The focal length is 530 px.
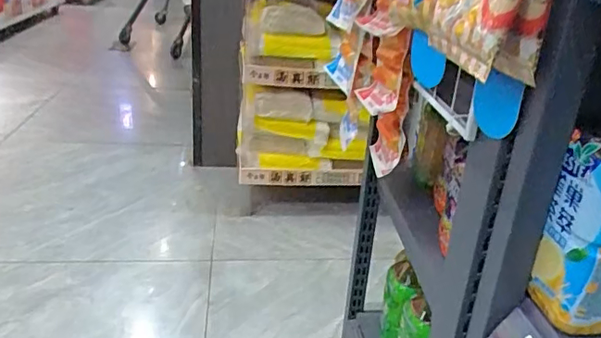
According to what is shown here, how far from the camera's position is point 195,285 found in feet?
4.19

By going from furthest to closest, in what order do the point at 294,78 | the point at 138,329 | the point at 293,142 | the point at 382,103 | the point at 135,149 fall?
the point at 135,149
the point at 293,142
the point at 294,78
the point at 138,329
the point at 382,103

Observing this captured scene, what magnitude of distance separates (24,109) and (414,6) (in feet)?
7.92

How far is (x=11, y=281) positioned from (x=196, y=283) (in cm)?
42.8

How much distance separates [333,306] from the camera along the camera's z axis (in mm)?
1197

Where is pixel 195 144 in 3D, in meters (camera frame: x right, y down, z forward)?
(-0.364, -0.084, 1.850)

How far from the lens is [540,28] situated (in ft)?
1.24

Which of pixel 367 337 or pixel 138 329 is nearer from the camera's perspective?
pixel 367 337

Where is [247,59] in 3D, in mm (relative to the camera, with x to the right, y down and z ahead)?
(-136, -284, 1372)

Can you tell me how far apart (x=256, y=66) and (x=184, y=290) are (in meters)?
0.58

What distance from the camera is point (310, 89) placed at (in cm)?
141.5

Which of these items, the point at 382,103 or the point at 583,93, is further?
the point at 382,103

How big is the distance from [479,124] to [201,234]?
113.0cm

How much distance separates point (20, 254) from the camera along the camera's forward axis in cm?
134.1

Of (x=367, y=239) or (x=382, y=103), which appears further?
(x=367, y=239)

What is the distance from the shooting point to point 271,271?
51.92 inches

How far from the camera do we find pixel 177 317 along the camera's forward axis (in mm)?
1186

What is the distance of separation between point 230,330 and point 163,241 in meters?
0.40

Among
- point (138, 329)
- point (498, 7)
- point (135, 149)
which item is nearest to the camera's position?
point (498, 7)

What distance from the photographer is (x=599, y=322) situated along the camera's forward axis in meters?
0.42

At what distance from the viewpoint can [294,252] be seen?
139.2cm

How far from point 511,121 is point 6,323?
110.3 cm

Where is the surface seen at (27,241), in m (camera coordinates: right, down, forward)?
(-0.706, 0.187, 1.392)
